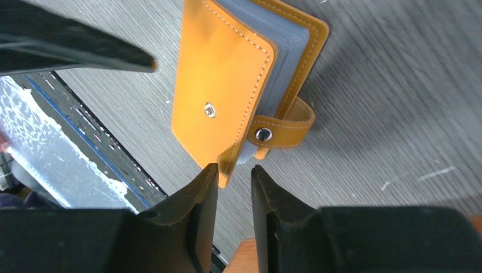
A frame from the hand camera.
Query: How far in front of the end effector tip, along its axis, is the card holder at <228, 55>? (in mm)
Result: 19mm.
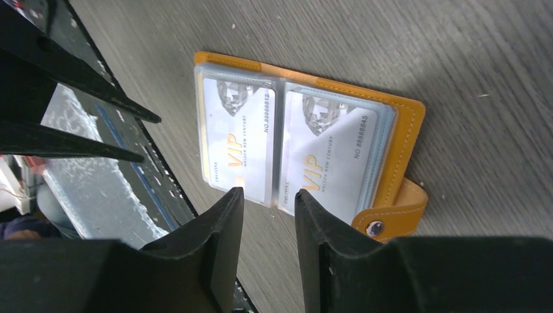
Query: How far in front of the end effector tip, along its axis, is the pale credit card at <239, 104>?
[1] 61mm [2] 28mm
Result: [1] 61mm
